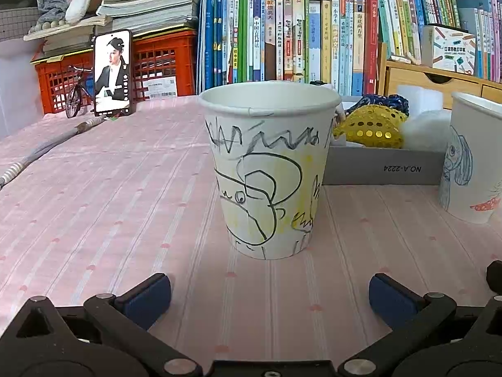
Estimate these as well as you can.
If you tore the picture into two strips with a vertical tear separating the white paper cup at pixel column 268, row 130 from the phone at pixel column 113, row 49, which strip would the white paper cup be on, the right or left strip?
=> Right
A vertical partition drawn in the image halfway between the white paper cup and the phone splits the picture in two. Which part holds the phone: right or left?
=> Left
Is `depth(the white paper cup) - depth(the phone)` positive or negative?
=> Negative
